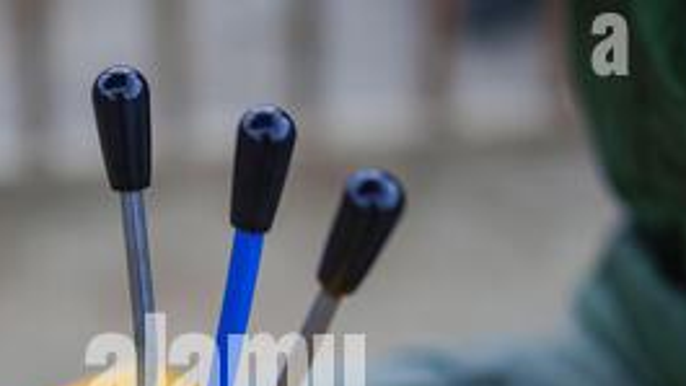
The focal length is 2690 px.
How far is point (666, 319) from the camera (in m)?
1.968
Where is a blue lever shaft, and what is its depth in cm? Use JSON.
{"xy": [231, 330], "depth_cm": 144.9}
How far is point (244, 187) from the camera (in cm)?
138.5
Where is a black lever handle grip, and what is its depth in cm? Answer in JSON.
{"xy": [260, 167], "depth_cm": 137.4}
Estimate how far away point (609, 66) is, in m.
1.904
